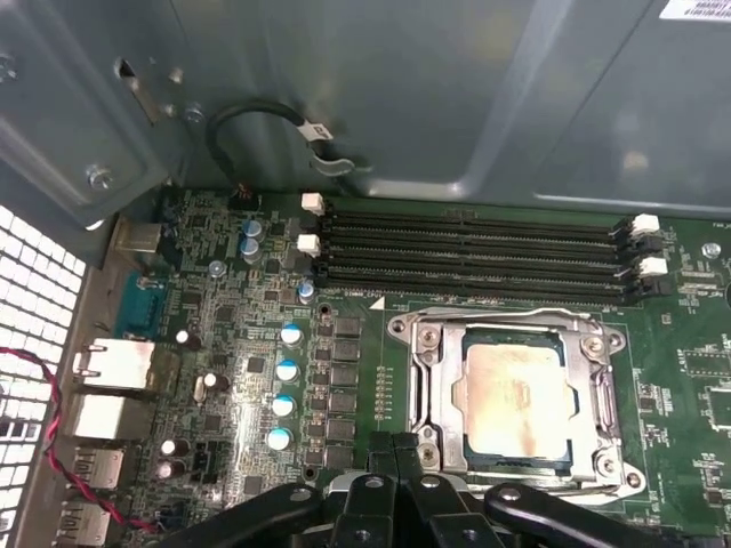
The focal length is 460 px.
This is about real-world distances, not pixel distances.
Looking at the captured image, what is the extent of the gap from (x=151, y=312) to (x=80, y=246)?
0.042m

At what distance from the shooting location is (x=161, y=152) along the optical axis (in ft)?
0.517

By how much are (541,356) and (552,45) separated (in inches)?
4.51

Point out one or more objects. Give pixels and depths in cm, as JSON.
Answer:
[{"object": "grey case wall", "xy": [400, 93], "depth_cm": 15.9}, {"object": "cpu cover", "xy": [427, 363], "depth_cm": 18.7}]

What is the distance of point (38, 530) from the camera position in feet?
0.470

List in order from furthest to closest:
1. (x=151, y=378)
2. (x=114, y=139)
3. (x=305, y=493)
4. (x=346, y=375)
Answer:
(x=346, y=375) → (x=151, y=378) → (x=114, y=139) → (x=305, y=493)

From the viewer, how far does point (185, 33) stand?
0.137 metres

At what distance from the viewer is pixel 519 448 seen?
0.564ft

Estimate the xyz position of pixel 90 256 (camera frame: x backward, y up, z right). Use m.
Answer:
(-0.164, 0.008, -0.099)

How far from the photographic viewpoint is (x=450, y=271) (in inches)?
7.99

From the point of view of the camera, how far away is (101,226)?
0.169 m

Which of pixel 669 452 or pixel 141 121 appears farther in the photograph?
pixel 669 452

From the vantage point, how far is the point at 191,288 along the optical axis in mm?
199

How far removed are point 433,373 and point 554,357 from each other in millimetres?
50

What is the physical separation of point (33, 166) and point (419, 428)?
0.155 meters

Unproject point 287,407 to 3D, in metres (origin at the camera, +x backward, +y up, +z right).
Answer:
(-0.175, -0.049, -0.029)

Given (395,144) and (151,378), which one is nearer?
(151,378)

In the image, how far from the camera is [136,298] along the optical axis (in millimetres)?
188
